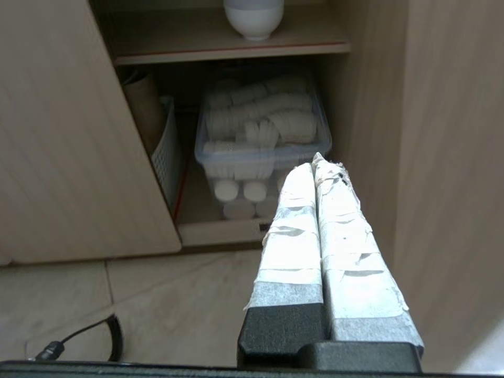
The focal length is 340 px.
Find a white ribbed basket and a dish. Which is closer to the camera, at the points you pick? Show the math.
White ribbed basket: pixel (168, 153), depth ≈ 86.7 cm
Dish: pixel (254, 19), depth ≈ 60.8 cm
Comparison: 60.8 < 86.7
Closer: dish
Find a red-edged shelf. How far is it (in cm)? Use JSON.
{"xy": [232, 50], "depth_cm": 62.6}
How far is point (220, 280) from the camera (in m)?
0.844
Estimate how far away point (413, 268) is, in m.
0.475
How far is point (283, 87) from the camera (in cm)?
94.6
